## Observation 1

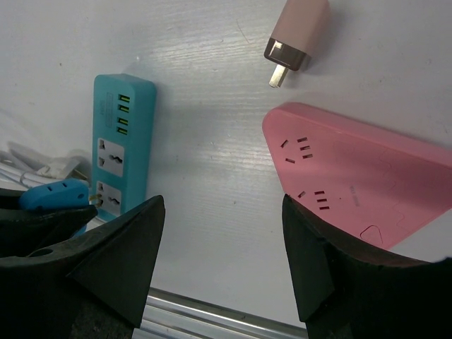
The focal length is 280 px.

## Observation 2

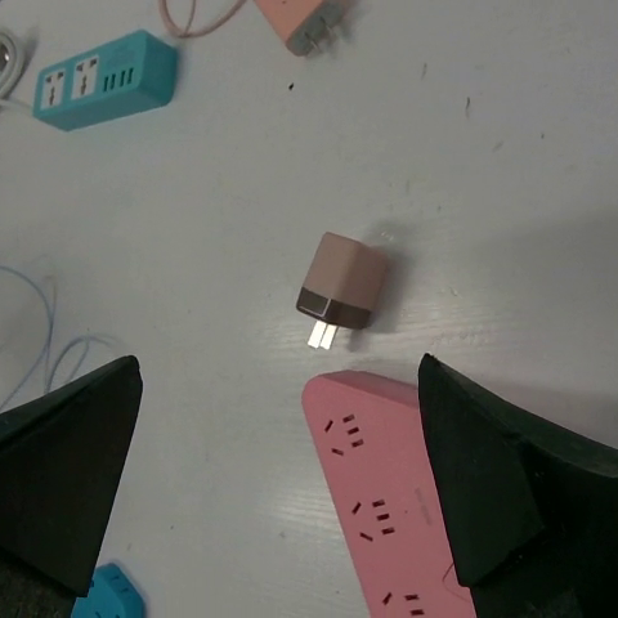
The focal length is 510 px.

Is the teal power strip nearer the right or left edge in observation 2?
left

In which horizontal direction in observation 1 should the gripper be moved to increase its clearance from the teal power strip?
right

